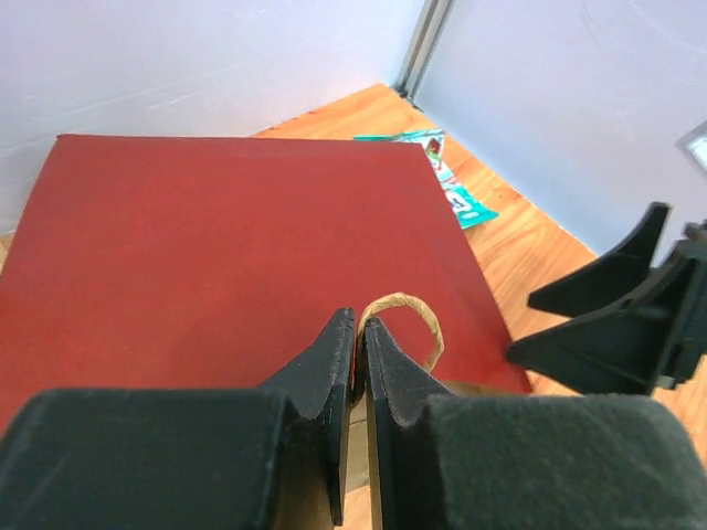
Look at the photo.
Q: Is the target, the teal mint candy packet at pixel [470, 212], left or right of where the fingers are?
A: Right.
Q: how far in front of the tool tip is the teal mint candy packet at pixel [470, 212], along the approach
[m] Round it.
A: 0.32 m.
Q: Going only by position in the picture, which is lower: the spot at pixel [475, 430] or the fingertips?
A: The spot at pixel [475, 430].
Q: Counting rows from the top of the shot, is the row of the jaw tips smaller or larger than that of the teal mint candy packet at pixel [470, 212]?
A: Larger.
